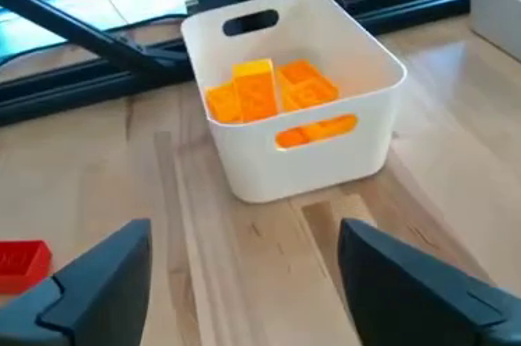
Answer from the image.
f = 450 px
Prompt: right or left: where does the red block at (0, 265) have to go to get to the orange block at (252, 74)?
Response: right

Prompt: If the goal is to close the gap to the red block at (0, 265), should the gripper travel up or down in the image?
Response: down

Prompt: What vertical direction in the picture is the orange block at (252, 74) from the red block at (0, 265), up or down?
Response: up

